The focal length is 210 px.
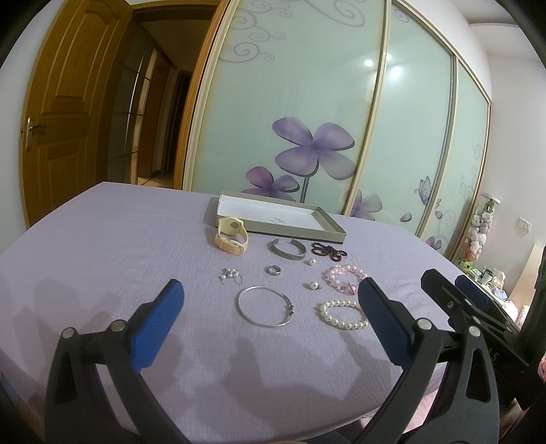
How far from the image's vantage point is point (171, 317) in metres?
0.087

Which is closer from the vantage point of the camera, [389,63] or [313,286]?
[313,286]

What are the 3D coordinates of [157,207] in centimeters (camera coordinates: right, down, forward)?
(-26.6, -3.7, 43.3)

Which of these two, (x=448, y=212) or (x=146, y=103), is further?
(x=146, y=103)

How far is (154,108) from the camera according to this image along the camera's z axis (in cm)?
266.1

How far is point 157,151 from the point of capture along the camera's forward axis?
3.216 metres

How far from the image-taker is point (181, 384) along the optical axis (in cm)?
12.4

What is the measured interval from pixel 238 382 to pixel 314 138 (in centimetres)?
95.5

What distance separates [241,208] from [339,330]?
15.35 inches

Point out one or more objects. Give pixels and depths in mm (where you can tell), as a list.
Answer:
- loose pearl (311, 261): 357 mm
- cream watch (231, 236)
- grey tray (300, 235): 444 mm
- thin silver bangle (265, 306)
- purple bedspread (102, 246): 249 mm
- small silver ring (274, 270)

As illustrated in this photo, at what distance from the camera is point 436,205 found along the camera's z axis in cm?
125.8

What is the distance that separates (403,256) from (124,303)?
0.608 metres

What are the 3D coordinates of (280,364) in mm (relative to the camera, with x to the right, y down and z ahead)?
(8, 136, 170)

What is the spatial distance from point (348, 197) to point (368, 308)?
3.431 ft

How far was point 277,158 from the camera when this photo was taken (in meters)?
0.915

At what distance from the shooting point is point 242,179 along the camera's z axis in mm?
924

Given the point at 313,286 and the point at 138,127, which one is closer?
the point at 313,286

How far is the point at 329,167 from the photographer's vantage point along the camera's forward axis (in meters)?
0.977
